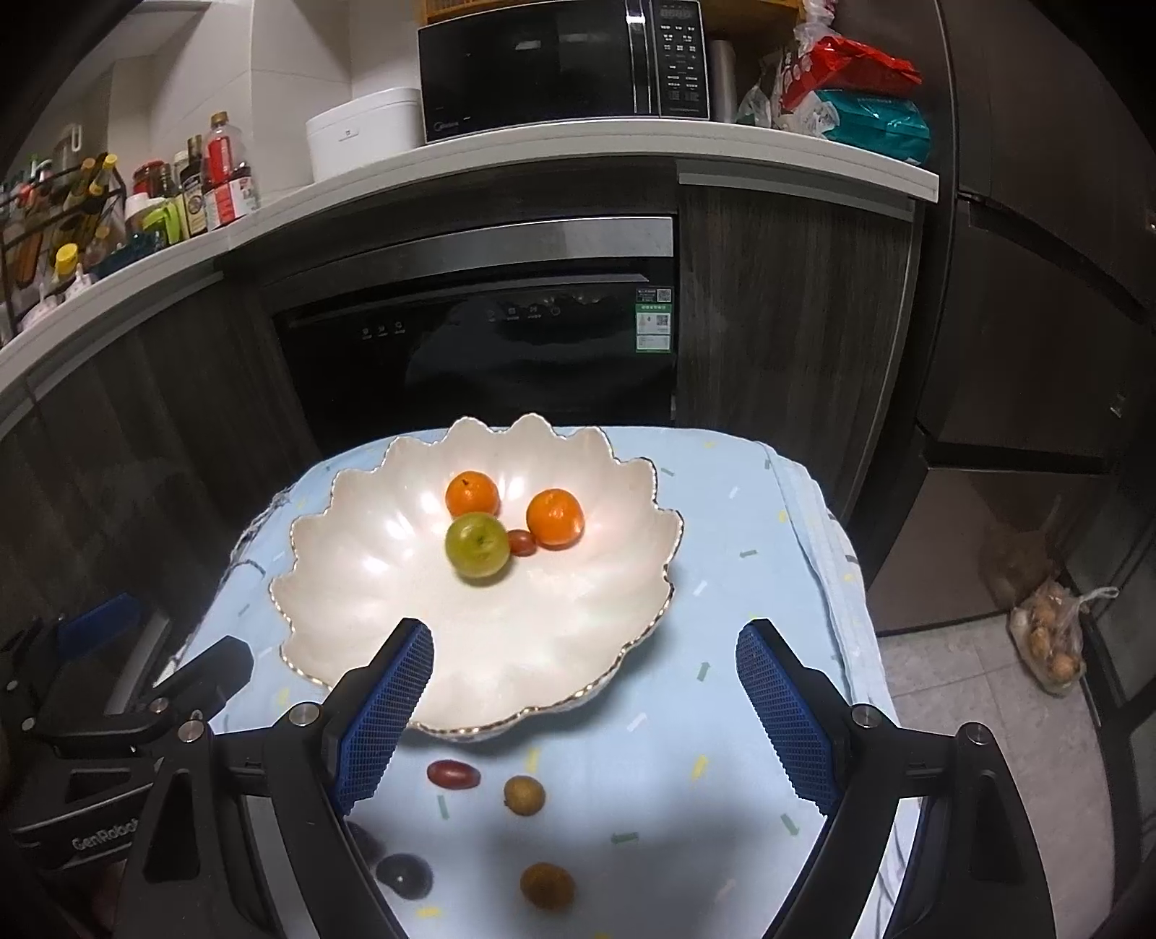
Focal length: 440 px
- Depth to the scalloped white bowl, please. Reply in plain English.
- The scalloped white bowl sits 11.1 inches from the camera.
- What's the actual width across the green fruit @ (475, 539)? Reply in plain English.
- The width of the green fruit @ (475, 539) is 1.8 inches.
